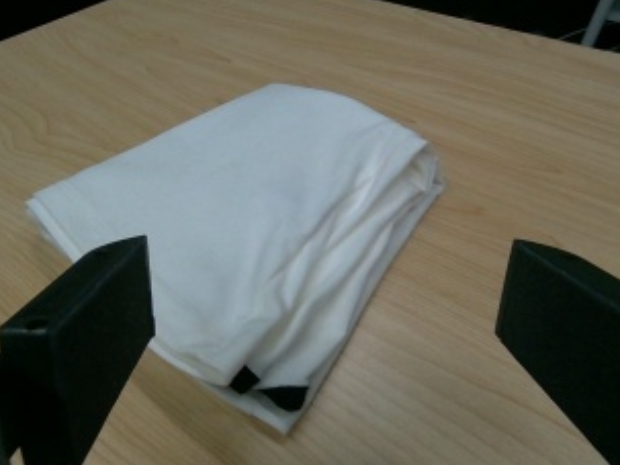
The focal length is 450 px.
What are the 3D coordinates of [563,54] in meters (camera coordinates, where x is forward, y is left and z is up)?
(0.391, -0.216, 0.153)

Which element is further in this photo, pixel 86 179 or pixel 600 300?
pixel 86 179

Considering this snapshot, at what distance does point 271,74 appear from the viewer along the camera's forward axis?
0.375 metres

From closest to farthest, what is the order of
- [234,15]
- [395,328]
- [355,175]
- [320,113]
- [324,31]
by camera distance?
[395,328]
[355,175]
[320,113]
[324,31]
[234,15]

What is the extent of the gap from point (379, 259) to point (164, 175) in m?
0.125

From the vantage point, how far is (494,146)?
30.1 cm

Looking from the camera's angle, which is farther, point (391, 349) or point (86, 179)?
point (86, 179)

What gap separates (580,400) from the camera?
3.10 inches

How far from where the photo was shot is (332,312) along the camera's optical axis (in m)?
0.200

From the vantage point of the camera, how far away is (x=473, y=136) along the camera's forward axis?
30.9 centimetres

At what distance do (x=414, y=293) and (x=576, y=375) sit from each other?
5.55 inches

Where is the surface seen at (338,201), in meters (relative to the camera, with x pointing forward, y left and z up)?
(0.226, -0.014, 0.015)

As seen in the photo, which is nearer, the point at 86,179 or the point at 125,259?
the point at 125,259

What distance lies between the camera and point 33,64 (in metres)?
0.398

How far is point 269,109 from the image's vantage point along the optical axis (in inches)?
11.01

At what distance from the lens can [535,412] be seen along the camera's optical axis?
181 mm

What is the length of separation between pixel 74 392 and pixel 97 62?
0.410 metres

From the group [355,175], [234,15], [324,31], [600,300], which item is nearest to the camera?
[600,300]

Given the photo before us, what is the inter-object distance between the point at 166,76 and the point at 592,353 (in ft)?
1.240

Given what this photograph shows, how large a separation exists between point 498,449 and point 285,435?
0.264 feet

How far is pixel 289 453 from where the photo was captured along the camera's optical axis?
0.556 ft

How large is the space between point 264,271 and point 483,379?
0.338 feet

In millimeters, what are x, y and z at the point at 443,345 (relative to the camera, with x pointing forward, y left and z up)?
(201, -59, -50)
